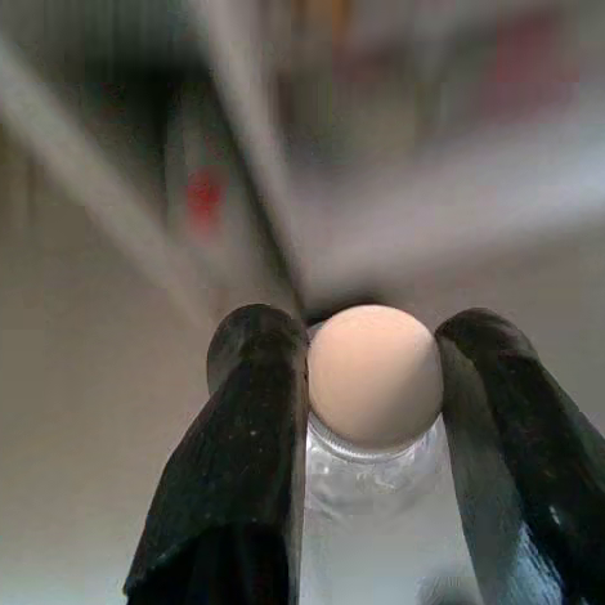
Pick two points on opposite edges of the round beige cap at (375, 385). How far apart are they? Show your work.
Actual size ~ 2.7 cm
Edges: (370, 305), (379, 448)
Size in the image = sqrt((379 - 370)**2 + (448 - 305)**2) = 143 px
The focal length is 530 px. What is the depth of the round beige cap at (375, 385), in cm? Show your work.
Distance = focal length * actual size / size in the image = 530 * 2.7 / 143 = 10.0 cm
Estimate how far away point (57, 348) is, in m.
0.817
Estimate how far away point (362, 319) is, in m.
0.098
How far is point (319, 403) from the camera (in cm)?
9.2
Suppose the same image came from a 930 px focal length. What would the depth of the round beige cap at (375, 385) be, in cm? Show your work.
Distance = focal length * actual size / size in the image = 930 * 2.7 / 143 = 17.6 cm
